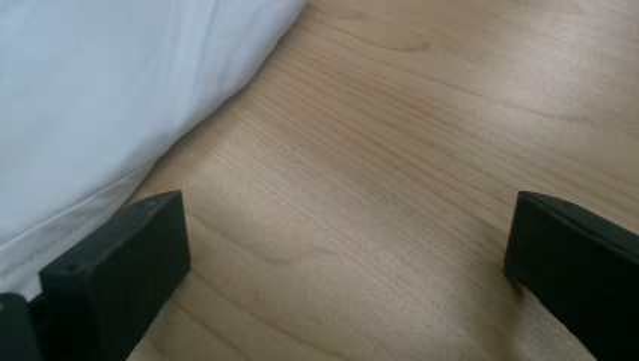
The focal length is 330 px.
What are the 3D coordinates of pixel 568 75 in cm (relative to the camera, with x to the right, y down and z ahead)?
(10.0, -4.2, 13.0)

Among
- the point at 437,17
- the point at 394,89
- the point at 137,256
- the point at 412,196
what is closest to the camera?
the point at 137,256

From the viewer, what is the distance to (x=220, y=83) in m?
0.11

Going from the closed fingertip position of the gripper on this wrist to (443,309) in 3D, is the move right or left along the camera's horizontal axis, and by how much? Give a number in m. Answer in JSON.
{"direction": "right", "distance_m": 0.025}

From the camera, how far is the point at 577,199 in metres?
0.11

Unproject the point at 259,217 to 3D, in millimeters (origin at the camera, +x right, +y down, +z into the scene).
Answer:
(-18, 12, 102)

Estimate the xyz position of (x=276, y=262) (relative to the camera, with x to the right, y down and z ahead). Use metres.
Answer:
(-0.012, 0.024, 0.095)

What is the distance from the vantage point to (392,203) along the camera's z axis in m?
0.10

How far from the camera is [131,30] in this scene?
0.12 m

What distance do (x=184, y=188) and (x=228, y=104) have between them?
0.120ft

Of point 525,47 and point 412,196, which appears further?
point 525,47

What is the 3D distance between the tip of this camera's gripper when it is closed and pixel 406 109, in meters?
0.04

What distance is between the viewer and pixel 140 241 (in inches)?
2.46

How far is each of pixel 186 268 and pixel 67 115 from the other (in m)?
0.07

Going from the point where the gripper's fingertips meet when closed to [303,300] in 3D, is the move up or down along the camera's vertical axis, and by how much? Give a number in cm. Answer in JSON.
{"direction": "down", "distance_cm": 2.7}

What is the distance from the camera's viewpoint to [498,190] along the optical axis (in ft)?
0.35

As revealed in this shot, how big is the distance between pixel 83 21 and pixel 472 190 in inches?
6.19

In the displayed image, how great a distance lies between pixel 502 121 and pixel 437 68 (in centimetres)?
3.3

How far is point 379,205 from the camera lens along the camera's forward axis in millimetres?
104

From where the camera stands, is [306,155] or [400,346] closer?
[400,346]

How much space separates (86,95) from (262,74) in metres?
0.06

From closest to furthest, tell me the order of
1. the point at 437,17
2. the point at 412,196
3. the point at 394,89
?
the point at 412,196 < the point at 394,89 < the point at 437,17

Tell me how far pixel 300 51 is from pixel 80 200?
0.312ft

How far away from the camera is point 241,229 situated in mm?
100

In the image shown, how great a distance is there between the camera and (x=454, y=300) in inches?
3.57

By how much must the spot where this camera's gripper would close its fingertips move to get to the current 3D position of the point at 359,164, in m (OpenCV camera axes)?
(0.005, -0.012, -0.001)
